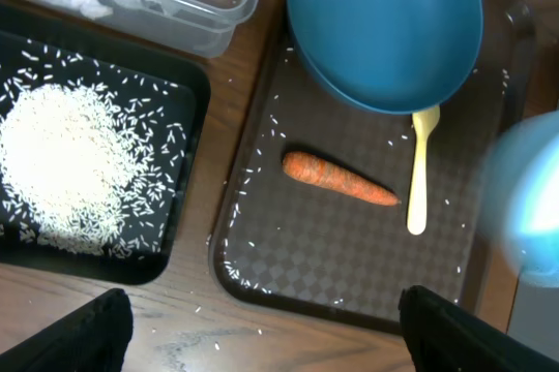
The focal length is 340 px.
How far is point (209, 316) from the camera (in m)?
0.313
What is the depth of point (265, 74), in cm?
32.6
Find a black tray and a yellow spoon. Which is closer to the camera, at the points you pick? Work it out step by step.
Black tray: at (152, 98), depth: about 30.4 cm
Yellow spoon: at (420, 165), depth: about 36.0 cm
Comparison: 30.4 < 36.0
Closer to the camera: black tray
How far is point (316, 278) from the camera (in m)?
0.335
